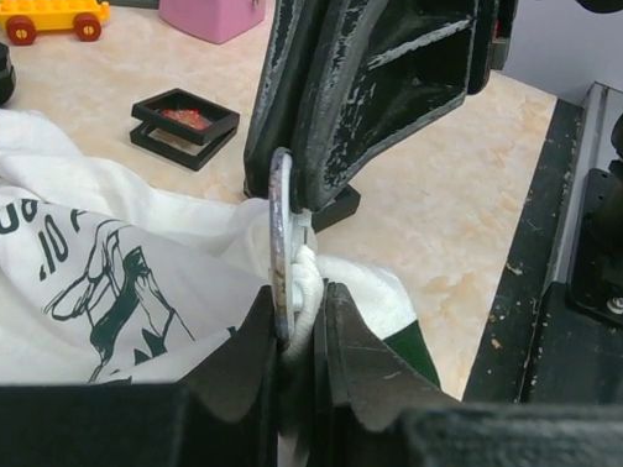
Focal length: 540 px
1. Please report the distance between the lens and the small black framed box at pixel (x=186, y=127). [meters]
about 0.435 m
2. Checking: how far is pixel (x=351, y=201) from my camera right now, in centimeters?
about 44.3 cm
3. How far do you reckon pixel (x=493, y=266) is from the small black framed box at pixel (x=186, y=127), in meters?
about 0.276 m
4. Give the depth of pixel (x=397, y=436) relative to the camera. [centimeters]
about 4.1 cm
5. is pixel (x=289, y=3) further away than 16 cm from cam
no
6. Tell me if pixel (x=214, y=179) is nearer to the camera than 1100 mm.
yes
